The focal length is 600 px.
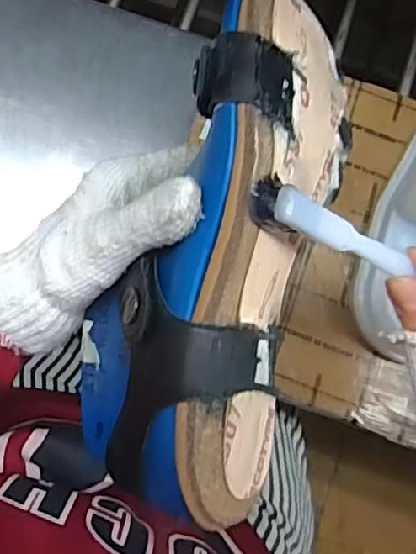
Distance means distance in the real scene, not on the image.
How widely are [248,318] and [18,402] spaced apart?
0.828ft

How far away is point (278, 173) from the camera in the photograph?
24.3 centimetres

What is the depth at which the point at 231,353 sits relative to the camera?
9.74 inches

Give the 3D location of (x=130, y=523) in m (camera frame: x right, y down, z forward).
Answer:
(-0.037, 0.109, 0.282)

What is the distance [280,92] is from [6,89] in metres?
0.260

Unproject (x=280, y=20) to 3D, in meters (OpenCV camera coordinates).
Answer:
(0.031, -0.112, 0.257)

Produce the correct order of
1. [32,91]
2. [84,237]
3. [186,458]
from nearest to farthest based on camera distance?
1. [186,458]
2. [84,237]
3. [32,91]

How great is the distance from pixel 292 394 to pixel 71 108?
254 millimetres

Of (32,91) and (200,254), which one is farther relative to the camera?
(32,91)

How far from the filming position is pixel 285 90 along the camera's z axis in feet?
0.810

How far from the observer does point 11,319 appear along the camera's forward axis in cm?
29.1

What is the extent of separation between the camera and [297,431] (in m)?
0.569

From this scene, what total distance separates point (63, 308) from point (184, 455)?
9.6cm

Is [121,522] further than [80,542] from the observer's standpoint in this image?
Yes

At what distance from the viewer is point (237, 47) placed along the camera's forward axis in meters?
0.242

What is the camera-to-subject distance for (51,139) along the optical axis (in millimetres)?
421

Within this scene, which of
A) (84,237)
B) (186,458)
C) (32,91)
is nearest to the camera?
(186,458)

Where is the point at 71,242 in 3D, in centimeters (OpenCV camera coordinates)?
(-6.5, -1.7, 27.7)

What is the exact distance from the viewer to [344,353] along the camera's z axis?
43.1 cm

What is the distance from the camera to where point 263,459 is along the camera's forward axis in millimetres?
271

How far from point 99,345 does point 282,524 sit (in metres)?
0.267

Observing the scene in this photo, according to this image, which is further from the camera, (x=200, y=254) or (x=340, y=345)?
(x=340, y=345)

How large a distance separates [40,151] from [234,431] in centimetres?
26.3
